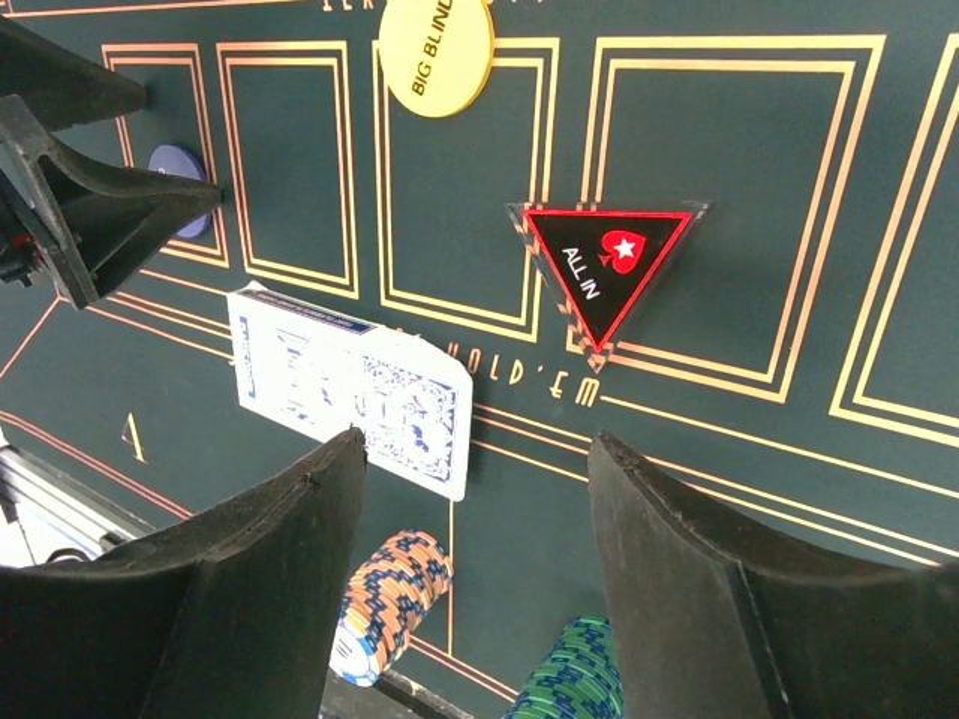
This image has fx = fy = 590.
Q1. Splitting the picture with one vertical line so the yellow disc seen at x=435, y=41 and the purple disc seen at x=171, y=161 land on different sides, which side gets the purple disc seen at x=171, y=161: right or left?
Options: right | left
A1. left

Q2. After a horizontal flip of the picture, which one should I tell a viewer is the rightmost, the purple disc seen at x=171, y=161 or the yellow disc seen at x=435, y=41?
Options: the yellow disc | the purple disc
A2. the purple disc

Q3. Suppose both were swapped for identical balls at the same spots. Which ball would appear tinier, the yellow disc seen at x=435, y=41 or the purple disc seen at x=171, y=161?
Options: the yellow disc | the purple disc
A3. the purple disc

